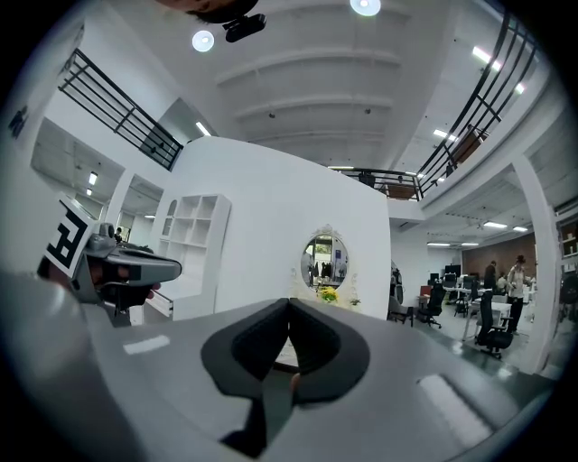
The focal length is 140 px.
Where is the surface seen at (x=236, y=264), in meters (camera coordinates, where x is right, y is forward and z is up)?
(-0.590, 1.457, -0.379)

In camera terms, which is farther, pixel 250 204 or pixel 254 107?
pixel 254 107

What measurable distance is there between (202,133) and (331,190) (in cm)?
544.8

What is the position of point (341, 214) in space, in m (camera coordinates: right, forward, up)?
(0.547, 1.342, 0.174)

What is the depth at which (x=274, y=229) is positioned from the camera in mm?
1442

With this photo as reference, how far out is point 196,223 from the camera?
1440 mm

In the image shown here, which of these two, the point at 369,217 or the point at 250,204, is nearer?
the point at 369,217

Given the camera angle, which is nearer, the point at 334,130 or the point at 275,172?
the point at 275,172

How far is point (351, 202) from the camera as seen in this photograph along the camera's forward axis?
135.8 centimetres

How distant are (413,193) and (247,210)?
393.8 cm

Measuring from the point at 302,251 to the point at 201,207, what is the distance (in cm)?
131.2

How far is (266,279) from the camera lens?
132.0 centimetres

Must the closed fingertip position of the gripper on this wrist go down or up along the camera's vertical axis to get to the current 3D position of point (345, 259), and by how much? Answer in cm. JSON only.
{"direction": "down", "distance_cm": 21.7}

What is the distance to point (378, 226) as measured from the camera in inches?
49.46

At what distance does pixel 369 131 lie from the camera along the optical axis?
3.620 meters

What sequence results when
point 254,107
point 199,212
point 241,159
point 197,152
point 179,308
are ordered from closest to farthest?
point 179,308, point 199,212, point 241,159, point 197,152, point 254,107

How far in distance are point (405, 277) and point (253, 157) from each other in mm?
4674

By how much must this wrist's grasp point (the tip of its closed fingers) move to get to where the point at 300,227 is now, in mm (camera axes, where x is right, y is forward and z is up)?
(126, 1276, 88)

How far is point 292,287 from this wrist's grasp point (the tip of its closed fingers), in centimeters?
123.0

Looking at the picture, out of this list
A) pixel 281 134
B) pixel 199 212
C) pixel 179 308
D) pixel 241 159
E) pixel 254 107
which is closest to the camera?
pixel 179 308

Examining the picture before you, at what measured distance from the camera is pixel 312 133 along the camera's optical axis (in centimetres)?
432.8

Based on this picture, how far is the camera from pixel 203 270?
1290 mm

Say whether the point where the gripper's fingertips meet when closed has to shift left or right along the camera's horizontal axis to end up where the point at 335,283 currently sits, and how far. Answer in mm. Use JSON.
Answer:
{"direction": "right", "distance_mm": 449}

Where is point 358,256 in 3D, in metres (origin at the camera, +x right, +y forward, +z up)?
(0.674, 1.211, -0.245)

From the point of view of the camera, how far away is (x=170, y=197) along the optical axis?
208.4cm

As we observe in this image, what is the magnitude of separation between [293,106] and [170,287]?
5.261 meters

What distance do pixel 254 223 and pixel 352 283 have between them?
1.199 metres
